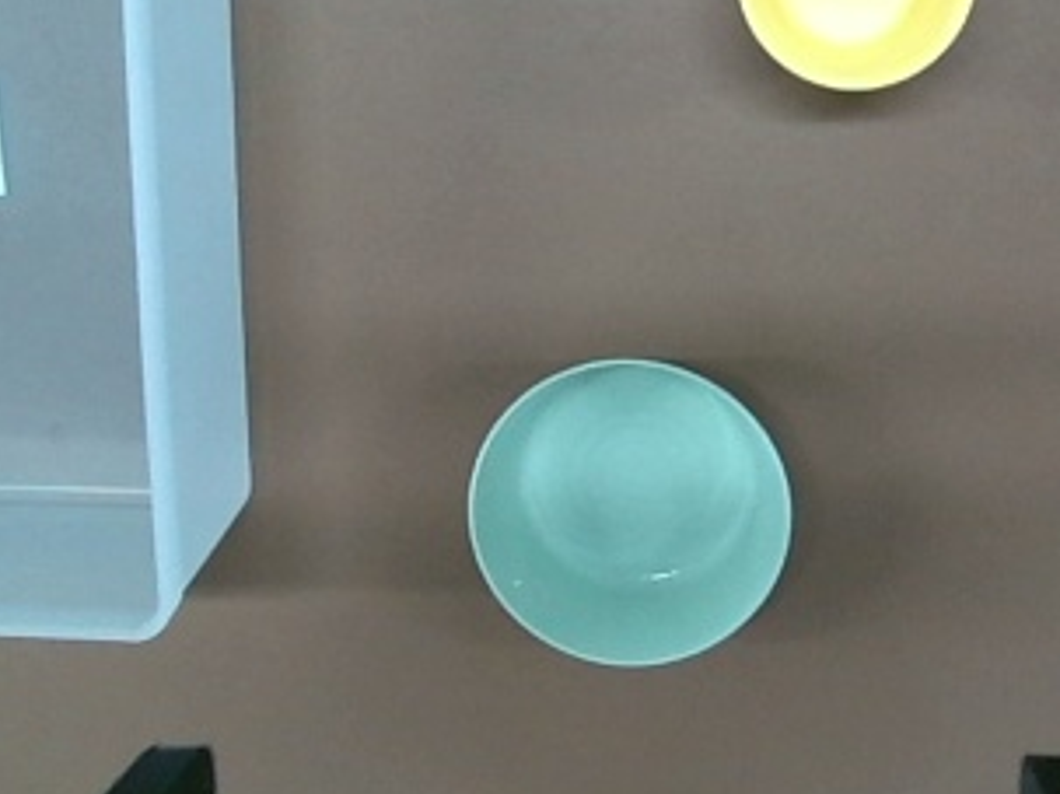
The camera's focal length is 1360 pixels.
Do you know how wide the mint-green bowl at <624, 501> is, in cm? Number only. 12.2
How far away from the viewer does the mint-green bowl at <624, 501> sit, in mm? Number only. 548
